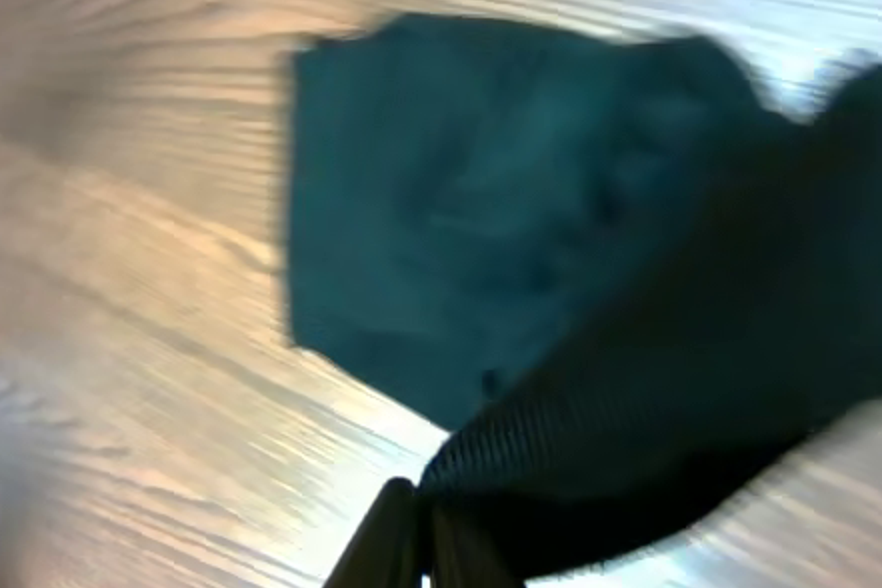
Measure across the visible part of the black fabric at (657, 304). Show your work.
Physical size ≈ 21.4 cm
Endpoints: (526, 27), (742, 484)
Size in pixels = √((742 - 526)² + (484 - 27)²) = 505 px
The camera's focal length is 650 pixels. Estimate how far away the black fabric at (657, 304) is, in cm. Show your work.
Distance from the camera = focal length × physical size / size in pixels = 650 × 21.4 / 505 = 27.5 cm
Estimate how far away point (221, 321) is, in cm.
37.5
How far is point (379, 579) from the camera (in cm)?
6.3
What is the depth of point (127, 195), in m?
0.395
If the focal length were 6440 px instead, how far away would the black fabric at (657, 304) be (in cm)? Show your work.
Distance from the camera = focal length × physical size / size in pixels = 6440 × 21.4 / 505 = 272.9 cm
